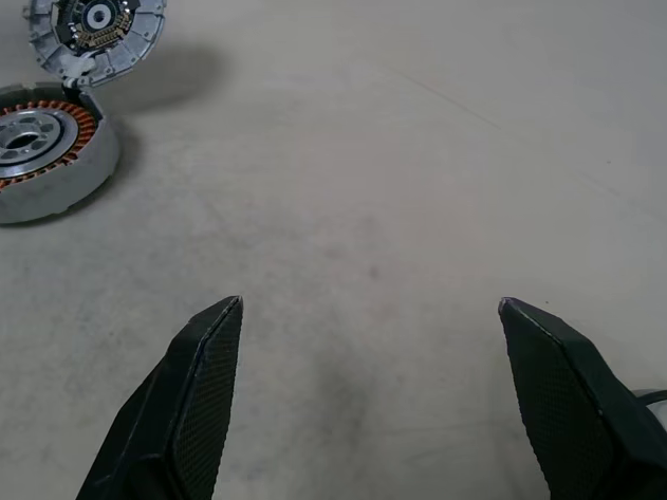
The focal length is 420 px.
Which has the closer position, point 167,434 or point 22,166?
point 167,434

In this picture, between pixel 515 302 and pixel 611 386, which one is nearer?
pixel 611 386

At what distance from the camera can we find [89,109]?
0.654 ft

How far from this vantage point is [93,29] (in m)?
0.207

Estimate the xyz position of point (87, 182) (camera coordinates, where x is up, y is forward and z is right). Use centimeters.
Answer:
(3.0, 18.0, -10.8)

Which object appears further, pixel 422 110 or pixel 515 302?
pixel 422 110

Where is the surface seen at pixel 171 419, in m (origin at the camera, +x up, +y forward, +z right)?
(-0.026, 0.064, -0.025)

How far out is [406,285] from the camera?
16.9cm

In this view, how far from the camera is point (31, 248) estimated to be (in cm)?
17.4

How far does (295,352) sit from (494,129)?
0.554 ft

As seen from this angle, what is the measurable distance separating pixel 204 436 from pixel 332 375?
0.077 meters

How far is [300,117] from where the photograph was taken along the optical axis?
235mm

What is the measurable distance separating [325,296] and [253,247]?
0.038 metres

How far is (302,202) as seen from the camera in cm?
19.7

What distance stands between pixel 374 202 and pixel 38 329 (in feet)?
0.481

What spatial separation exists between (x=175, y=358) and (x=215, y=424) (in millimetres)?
15

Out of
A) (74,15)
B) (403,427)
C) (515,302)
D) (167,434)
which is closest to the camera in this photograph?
(167,434)

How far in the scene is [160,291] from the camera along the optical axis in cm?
16.3

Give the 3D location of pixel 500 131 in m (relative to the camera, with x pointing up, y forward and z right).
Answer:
(0.066, 0.233, 0.093)

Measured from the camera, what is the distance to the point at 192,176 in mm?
202

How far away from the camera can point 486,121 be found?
0.240m

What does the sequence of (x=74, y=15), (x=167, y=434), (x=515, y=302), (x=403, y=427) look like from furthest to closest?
(x=74, y=15), (x=403, y=427), (x=515, y=302), (x=167, y=434)

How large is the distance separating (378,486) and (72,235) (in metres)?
0.158
